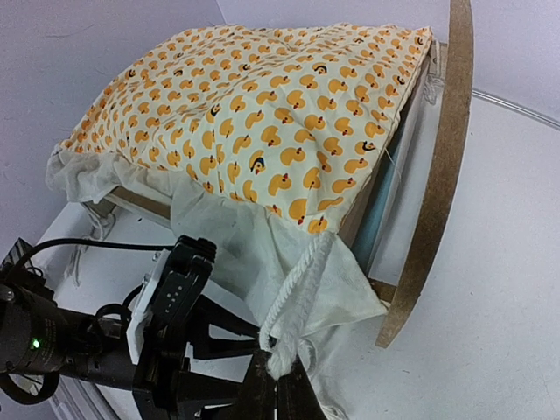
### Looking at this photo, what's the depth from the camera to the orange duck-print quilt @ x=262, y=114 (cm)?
About 22.6 cm.

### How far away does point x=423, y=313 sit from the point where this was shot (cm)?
About 27.4 cm.

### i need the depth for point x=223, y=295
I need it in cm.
About 34.2 cm.

